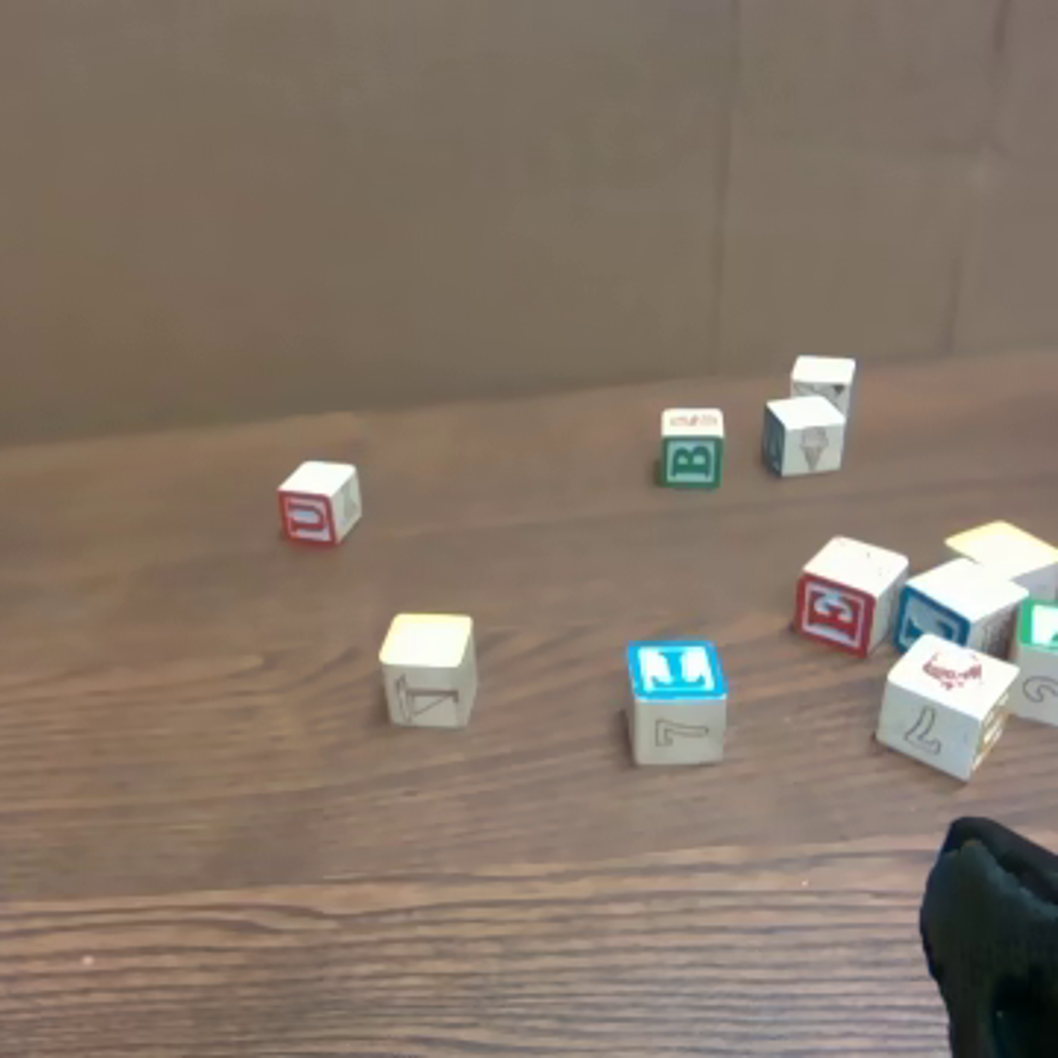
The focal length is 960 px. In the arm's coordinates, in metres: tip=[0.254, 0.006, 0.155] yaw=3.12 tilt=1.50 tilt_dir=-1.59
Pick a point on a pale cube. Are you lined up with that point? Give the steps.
Pale cube: at (427, 656)
Where the gripper would land if it went straight down: below the image
Gap right in the image ≈ -0.008 m
Gap up in the image ≈ 0.207 m
Image right, in the arm's axes = (cos(yaw), sin(yaw)) = (cos(3.12), sin(3.12)) = (-1.000, 0.022)
Image up, in the arm's axes = (-sin(yaw), cos(yaw)) = (-0.022, -1.000)
Move = gap right · image right + gap up · image up = -0.008 · (-1.000, 0.022) + 0.207 · (-0.022, -1.000) = (0.003, -0.207) m
New position = tip + move = (0.254, 0.006) + (0.003, -0.207) = (0.257, -0.201) m
Length of the move = √(0.003² + (-0.207)²) = 0.207 m
Lined up (within 0.02 m)? 0.207 ≥ 0.02, so no
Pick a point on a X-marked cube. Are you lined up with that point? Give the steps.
X-marked cube: at (683, 692)
Where the gripper would land if it went straight down: below the image
Gap right in the image ≈ 0.075 m
Gap up in the image ≈ 0.178 m
Image right, in the arm's axes = (cos(yaw), sin(yaw)) = (cos(3.12), sin(3.12)) = (-1.000, 0.022)
Image up, in the arm's axes = (-sin(yaw), cos(yaw)) = (-0.022, -1.000)
Move = gap right · image right + gap up · image up = 0.075 · (-1.000, 0.022) + 0.178 · (-0.022, -1.000) = (-0.079, -0.176) m
New position = tip + move = (0.254, 0.006) + (-0.079, -0.176) = (0.175, -0.170) m
Length of the move = √((-0.079)² + (-0.176)²) = 0.193 m
Lined up (within 0.02 m)? 0.193 ≥ 0.02, so no
